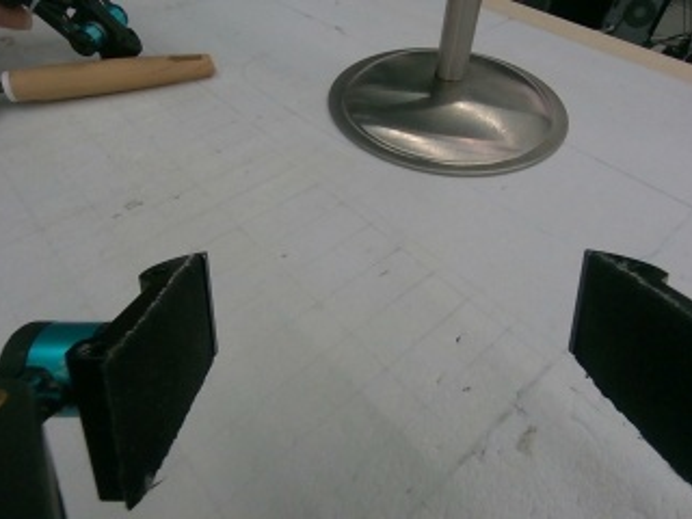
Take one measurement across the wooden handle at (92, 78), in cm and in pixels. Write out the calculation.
Actual span ≈ 12.2 cm
Edges: (3, 87), (211, 67)
Span in pixels = √((211 - 3)² + (87 - 67)²) = 209 px
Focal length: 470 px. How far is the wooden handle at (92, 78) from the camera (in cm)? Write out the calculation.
Depth = focal length · actual span / span in pixels = 470 · 12.2 / 209 = 27.4 cm
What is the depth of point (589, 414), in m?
0.161
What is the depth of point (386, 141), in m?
0.260
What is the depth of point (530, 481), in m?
0.146
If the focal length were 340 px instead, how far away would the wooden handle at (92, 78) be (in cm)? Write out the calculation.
Depth = focal length · actual span / span in pixels = 340 · 12.2 / 209 = 19.8 cm
